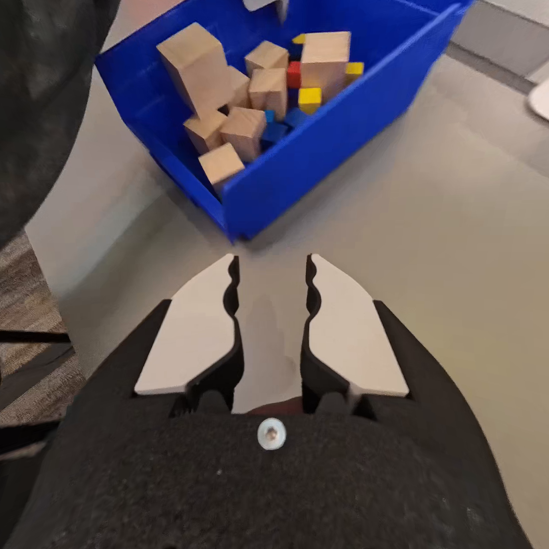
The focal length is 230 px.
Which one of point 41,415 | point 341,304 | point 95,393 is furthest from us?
point 41,415

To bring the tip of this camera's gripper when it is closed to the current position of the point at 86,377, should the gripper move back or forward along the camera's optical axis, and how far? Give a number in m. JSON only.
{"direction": "forward", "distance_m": 0.083}

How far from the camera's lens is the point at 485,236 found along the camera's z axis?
227 millimetres

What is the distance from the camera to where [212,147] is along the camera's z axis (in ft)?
0.877

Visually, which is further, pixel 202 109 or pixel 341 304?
pixel 202 109

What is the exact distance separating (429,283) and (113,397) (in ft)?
0.814

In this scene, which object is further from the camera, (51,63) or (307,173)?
(307,173)

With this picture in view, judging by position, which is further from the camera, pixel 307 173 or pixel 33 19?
pixel 307 173

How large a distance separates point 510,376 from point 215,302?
0.814ft

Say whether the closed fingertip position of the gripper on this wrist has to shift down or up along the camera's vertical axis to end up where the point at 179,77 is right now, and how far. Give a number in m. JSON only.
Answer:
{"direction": "up", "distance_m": 0.183}

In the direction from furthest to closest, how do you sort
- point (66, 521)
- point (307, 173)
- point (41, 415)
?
point (41, 415) → point (307, 173) → point (66, 521)

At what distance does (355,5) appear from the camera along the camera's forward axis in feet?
0.869

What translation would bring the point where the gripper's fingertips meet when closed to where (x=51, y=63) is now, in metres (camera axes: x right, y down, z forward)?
(-0.140, -0.123, 0.002)

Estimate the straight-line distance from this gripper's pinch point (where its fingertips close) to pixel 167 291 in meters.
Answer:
0.157

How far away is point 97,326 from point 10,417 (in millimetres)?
1224

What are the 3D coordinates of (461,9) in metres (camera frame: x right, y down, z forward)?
(0.162, -0.228, 0.199)

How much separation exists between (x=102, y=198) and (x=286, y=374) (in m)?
0.313

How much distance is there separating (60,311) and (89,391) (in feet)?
0.889

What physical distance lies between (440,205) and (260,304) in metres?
0.215

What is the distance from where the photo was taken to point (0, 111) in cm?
14.2

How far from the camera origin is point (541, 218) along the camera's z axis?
22.6 cm

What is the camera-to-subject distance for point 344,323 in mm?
82

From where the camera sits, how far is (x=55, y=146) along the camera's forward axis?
17.1 centimetres

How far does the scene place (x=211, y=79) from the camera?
24.0 centimetres

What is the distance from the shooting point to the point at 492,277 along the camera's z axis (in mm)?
214

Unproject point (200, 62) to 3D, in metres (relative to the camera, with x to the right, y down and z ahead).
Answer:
(-0.072, -0.206, 0.224)

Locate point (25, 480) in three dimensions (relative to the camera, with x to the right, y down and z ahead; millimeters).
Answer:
(-264, 217, 243)
